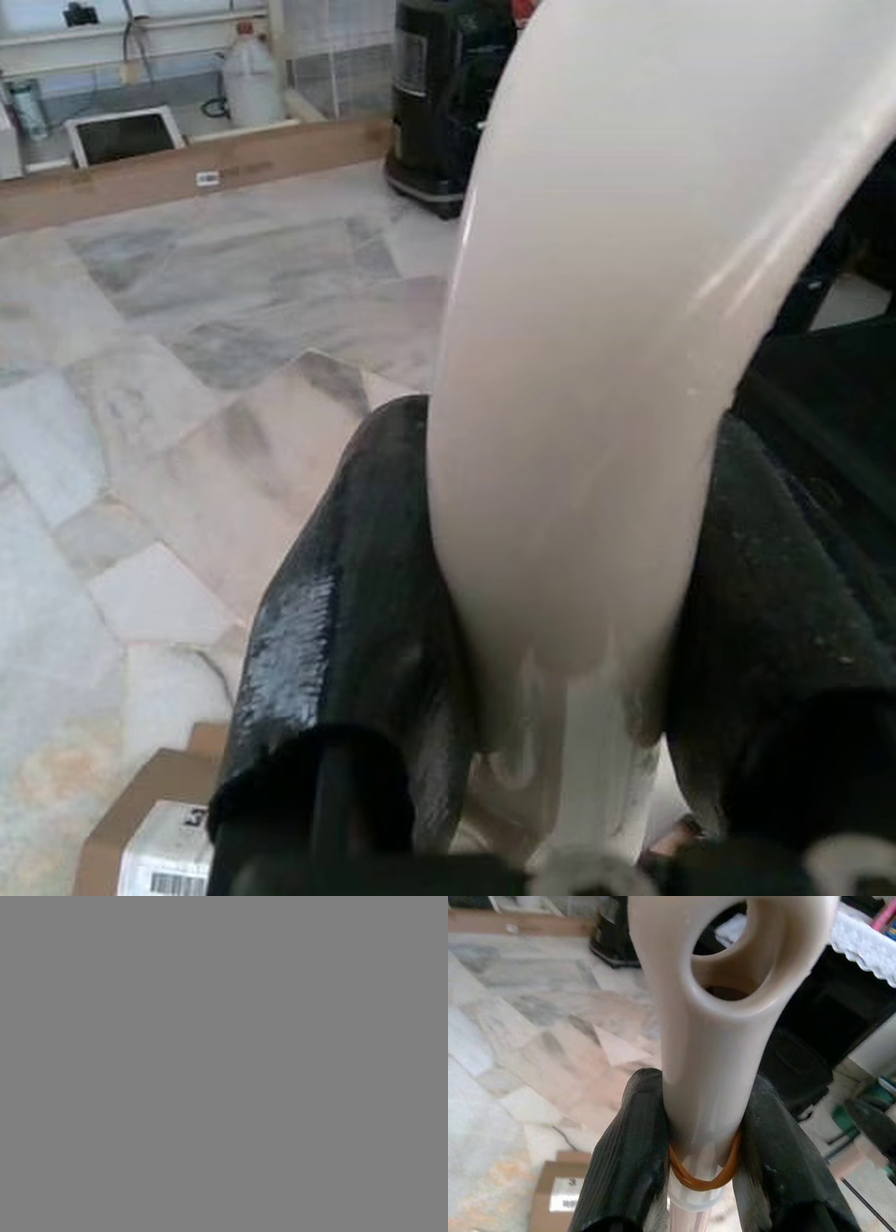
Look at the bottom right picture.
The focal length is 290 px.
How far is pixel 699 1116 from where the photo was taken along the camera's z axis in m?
0.064

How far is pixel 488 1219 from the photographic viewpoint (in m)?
0.692

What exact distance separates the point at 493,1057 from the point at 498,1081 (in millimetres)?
107

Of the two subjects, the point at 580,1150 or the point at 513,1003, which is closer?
the point at 580,1150

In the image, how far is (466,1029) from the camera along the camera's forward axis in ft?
3.296

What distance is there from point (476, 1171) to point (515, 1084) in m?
0.286

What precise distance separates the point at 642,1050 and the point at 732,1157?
1198 millimetres

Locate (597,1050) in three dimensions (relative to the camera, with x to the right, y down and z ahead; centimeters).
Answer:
(-31.6, -4.9, 116.3)

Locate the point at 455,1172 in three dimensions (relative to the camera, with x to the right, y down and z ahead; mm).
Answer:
(-571, 285, 735)

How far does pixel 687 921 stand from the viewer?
2.41 inches

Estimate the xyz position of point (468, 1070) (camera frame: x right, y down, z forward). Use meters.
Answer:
(-0.669, 0.024, 0.912)

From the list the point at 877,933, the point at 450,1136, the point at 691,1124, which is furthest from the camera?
the point at 877,933

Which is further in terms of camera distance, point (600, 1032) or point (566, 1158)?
point (600, 1032)

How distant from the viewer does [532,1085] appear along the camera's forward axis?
3.140 ft

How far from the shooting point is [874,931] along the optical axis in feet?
3.650

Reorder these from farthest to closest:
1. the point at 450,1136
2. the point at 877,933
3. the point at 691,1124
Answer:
1. the point at 877,933
2. the point at 450,1136
3. the point at 691,1124

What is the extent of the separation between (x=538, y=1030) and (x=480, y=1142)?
18.97 inches

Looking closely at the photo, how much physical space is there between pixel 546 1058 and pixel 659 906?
3.594 ft

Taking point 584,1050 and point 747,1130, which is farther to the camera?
point 584,1050

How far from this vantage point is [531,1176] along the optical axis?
78.7 cm

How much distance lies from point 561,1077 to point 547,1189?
0.407 m

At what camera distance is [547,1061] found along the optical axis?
3.414 ft

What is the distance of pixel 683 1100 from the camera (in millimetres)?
63
